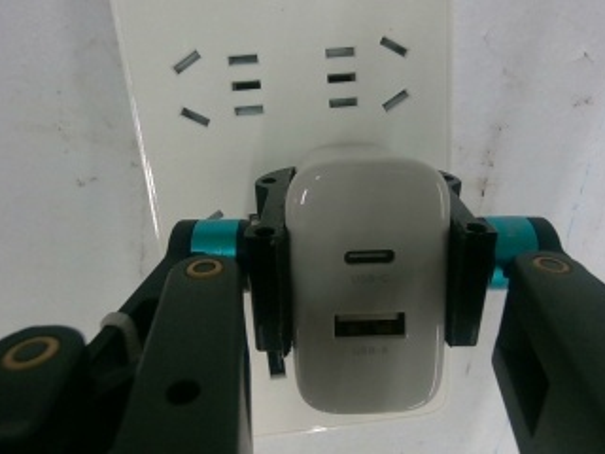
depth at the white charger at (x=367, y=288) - 85 mm.
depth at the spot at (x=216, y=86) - 108 mm.
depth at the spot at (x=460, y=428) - 177 mm.
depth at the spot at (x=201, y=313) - 63 mm.
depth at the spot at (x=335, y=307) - 86 mm.
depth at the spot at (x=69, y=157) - 140 mm.
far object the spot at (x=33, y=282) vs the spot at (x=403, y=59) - The spot at (x=33, y=282).
